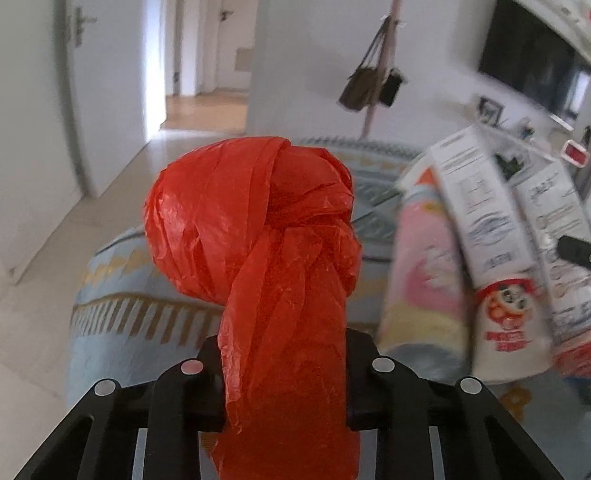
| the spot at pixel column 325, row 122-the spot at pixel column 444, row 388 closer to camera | The spot at pixel column 444, row 388. |
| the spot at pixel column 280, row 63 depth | 1.5m. |
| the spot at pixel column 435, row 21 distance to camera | 1.2m. |
